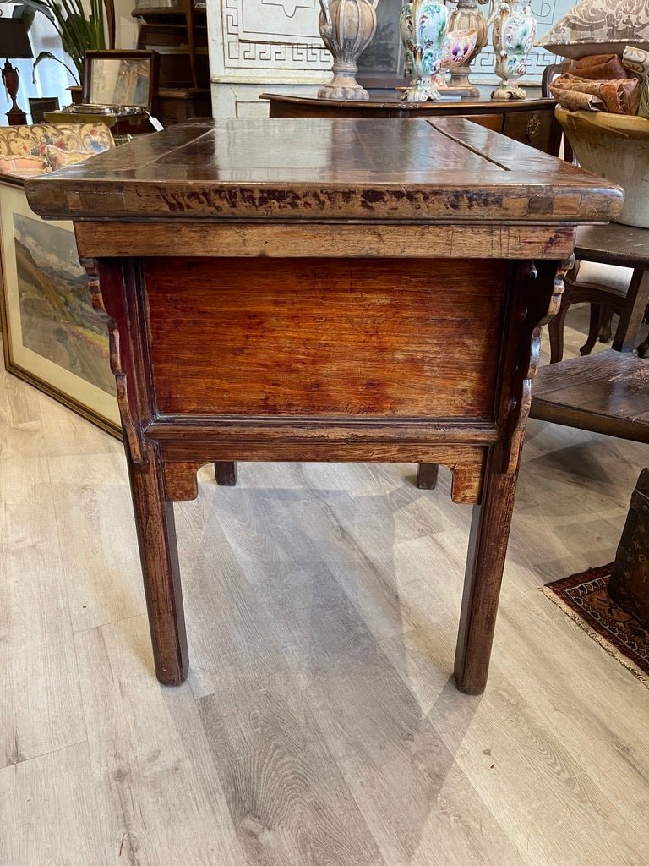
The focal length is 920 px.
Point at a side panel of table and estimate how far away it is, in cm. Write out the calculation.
Pixel: (325, 392)
Endpoints: (121, 392), (530, 392)
Apparent size = 530 − 121 = 409 px
Actual size ≈ 49.7 cm
Distance = focal length × actual size / apparent size = 920 × 49.7 / 409 = 111.8 cm
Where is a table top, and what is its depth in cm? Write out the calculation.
Pixel: (324, 174)
Endpoints: (30, 183), (619, 191)
Apparent size = √((619 − 30)² + (191 − 183)²) = 589 px
Actual size ≈ 60.9 cm
Distance = focal length × actual size / apparent size = 920 × 60.9 / 589 = 95.1 cm
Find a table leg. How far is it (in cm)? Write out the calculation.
Pixel: (504, 469)
Endpoints: (462, 691), (542, 261)
Apparent size = √((542 − 462)² + (691 − 261)²) = 437 px
Actual size ≈ 55.8 cm
Distance = focal length × actual size / apparent size = 920 × 55.8 / 437 = 117.5 cm
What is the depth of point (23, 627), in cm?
148.0
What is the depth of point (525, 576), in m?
1.622
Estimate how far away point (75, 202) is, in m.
0.935
